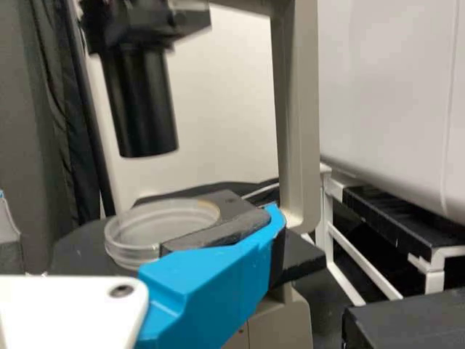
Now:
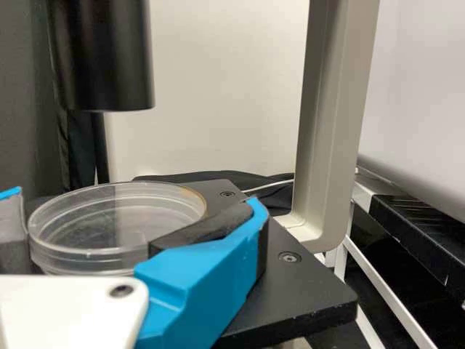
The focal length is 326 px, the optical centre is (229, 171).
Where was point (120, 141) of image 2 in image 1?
[119, 167]
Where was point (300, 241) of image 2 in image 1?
[288, 227]
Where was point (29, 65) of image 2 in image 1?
[32, 109]
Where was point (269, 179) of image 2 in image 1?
[260, 185]
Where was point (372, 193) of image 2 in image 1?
[343, 186]
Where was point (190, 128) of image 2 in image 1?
[183, 147]
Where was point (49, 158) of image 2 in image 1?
[57, 190]
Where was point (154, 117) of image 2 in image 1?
hidden
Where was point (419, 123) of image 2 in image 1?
[366, 129]
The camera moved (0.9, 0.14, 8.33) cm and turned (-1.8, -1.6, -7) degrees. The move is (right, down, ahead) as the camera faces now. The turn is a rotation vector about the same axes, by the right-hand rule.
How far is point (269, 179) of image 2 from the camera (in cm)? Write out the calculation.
Same point in image 1: (260, 185)
Lens distortion: small
Without the rotation = (260, 185) rotated by (1.8, 1.6, 7) degrees = (268, 179)
Disparity in x = 268 - 269 = -1 px, too small to triangulate
Depth ≈ 87.2 cm
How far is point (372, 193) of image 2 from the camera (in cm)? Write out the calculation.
Same point in image 1: (343, 186)
Lens distortion: small
Without the rotation = (343, 186) rotated by (1.8, 1.6, 7) degrees = (351, 190)
Disparity in x = 351 - 372 = -21 px
Pixels from centre = 351 - 229 = 122 px
Depth = (focal length × move right - pixels from centre × move ahead) / disparity = (326 × 0.9 - 122 × 8.33) / (-21) = (293.4 - 1016.26) / (-21) = -722.86 / (-21) = 34.4 cm
